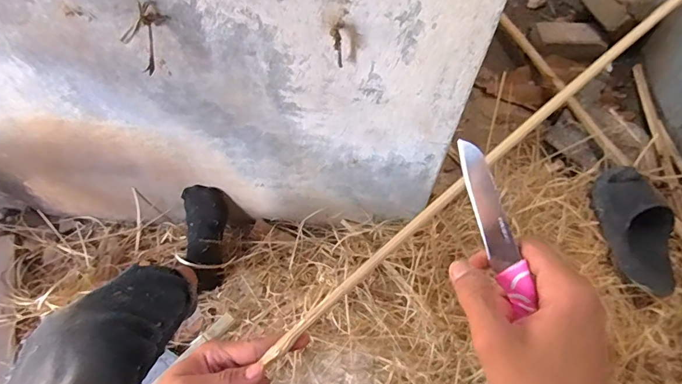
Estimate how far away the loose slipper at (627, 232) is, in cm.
80.4
